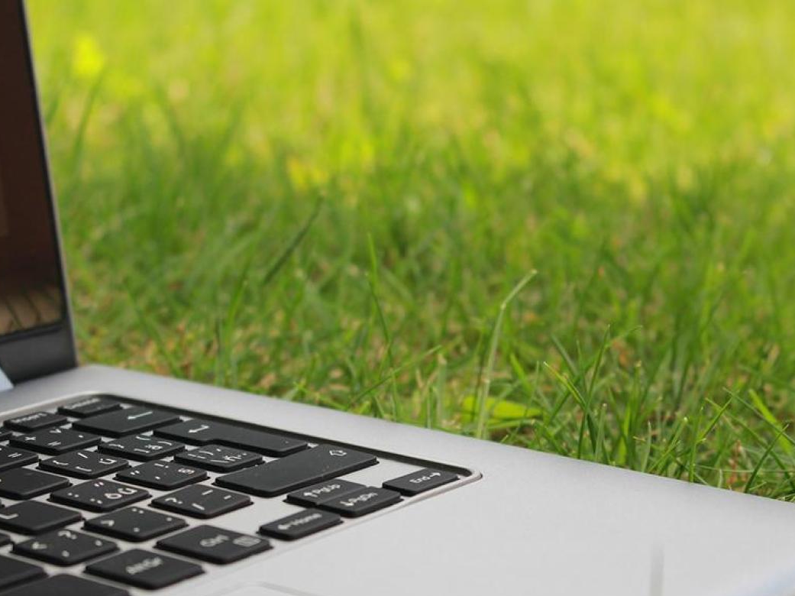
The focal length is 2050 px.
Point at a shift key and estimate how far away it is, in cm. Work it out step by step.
Pixel: (297, 471)
Opposite edges: (217, 484), (376, 457)
Size in the image = sqrt((376 - 217)^2 + (484 - 457)^2) = 161 px
True size ≈ 3.8 cm
Distance = focal length * true size / size in the image = 2050 * 3.8 / 161 = 48.4 cm
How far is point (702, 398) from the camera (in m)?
0.666
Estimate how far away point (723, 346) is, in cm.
70.2
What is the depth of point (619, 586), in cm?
42.9
